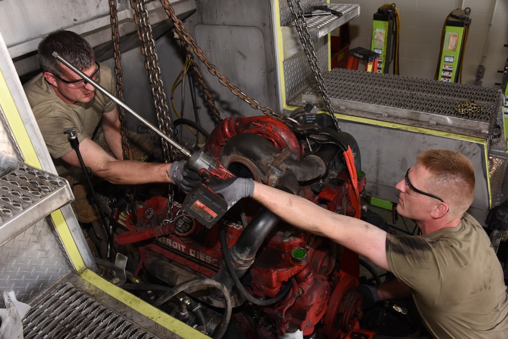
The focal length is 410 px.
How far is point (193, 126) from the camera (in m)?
3.645
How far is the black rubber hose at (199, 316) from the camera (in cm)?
223.4
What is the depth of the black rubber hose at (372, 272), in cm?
316.2
